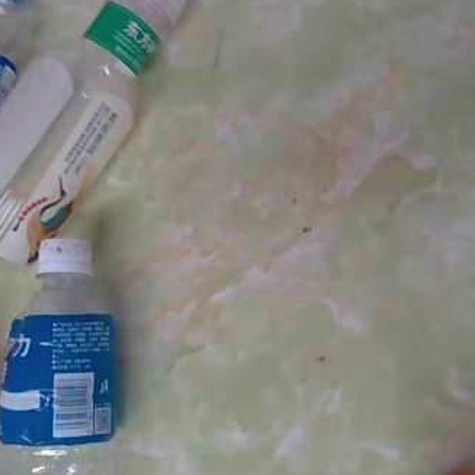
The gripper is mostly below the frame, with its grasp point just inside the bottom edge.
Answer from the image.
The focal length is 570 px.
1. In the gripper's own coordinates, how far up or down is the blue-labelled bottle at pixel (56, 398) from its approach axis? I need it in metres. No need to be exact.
Shift 0.12 metres down.
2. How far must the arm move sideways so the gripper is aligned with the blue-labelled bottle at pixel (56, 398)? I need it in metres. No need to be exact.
0.09 metres left, roughly.
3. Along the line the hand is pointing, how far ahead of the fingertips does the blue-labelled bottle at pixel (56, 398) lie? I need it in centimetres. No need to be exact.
Approx. 16 centimetres.
